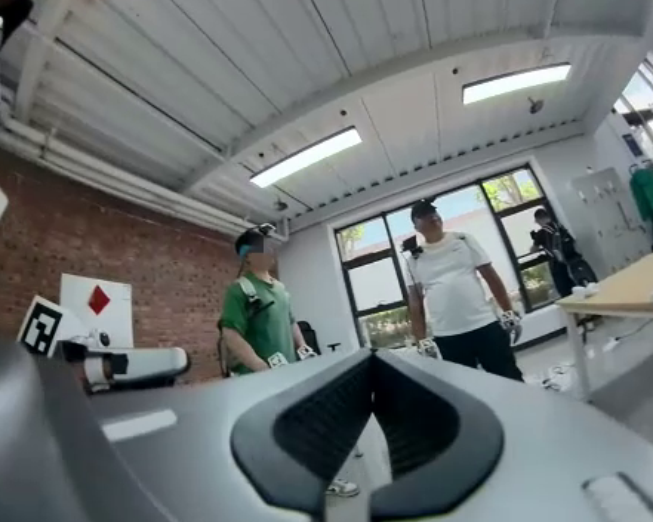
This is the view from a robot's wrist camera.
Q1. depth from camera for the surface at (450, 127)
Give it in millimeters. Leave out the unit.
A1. 2133

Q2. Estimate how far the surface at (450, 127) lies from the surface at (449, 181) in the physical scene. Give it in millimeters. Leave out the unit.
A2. 886

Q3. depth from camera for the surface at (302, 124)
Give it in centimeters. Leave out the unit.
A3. 178.8

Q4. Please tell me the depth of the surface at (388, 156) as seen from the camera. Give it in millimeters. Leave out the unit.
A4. 2608

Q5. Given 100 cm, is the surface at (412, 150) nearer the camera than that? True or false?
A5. false

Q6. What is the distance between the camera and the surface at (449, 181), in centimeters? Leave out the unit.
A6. 282.4

